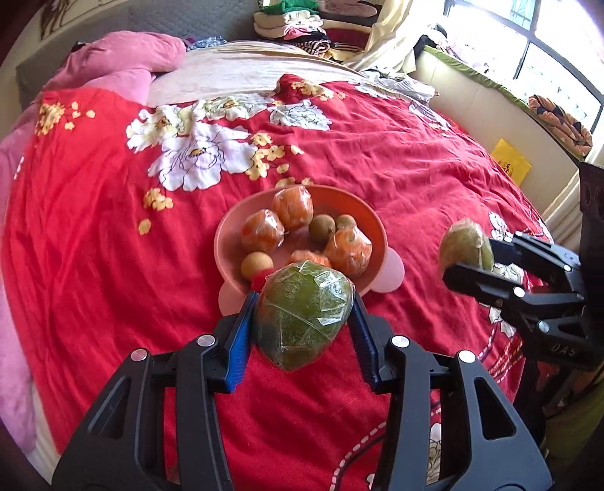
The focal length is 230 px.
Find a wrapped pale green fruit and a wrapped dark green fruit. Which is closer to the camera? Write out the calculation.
Wrapped pale green fruit: pixel (466, 244), depth ≈ 11.6 cm
Wrapped dark green fruit: pixel (304, 313), depth ≈ 8.9 cm
Comparison: 8.9 < 11.6
Answer: wrapped dark green fruit
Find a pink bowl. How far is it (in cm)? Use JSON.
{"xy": [226, 242], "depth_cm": 20.0}
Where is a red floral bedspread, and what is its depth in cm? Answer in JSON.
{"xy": [377, 159], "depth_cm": 30.5}
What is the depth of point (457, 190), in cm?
29.5
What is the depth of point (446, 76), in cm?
117.6
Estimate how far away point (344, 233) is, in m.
0.201
